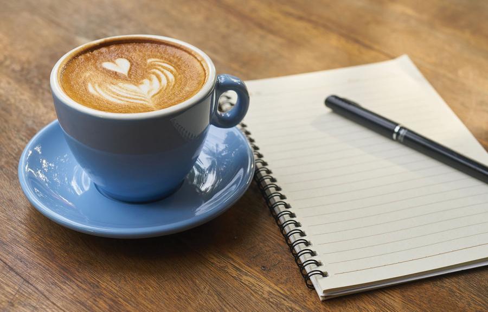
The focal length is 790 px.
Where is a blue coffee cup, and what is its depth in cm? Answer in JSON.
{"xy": [145, 135], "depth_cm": 44.7}
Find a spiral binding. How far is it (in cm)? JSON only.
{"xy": [276, 203], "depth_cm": 50.6}
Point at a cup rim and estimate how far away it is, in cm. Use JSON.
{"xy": [143, 114], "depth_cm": 44.1}
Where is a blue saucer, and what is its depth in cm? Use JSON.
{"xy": [126, 218], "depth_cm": 47.7}
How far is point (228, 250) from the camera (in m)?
0.480
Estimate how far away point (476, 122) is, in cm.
60.8
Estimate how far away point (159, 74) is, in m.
0.485
